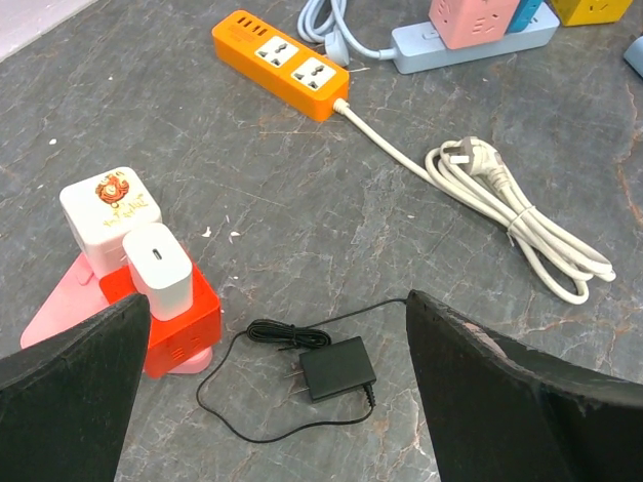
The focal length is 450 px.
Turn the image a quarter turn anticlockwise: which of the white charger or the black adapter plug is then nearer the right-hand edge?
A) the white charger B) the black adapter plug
B
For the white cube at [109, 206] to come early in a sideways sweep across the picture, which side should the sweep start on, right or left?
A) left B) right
A
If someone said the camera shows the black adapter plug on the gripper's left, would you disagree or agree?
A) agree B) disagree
B
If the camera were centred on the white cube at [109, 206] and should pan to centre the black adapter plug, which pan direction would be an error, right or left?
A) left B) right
A
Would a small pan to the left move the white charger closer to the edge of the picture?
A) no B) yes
A
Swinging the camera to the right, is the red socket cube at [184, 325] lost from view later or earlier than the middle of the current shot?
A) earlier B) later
A
